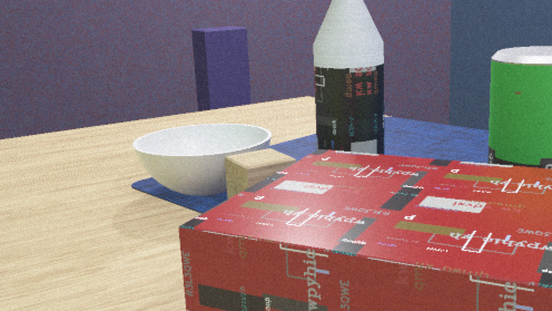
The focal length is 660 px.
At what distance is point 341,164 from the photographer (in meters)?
0.413

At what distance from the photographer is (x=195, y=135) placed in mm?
634

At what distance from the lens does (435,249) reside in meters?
0.279

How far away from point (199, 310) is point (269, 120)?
0.545 metres

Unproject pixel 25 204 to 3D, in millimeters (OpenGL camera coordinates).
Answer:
(-214, -42, -572)

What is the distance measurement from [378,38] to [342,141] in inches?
3.51

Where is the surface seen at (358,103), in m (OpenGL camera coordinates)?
(0.068, 0.043, -0.541)

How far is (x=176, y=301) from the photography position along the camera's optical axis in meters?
0.382

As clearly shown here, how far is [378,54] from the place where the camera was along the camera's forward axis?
541mm

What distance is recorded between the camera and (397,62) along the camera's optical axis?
2.801 m

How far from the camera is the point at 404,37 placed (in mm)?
2775

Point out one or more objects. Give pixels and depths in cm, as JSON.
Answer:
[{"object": "bottle", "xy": [348, 74], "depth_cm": 53.4}, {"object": "box", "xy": [477, 288], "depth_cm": 25.5}, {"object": "bowl", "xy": [197, 141], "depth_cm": 63.3}]

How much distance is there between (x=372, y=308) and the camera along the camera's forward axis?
0.280 metres
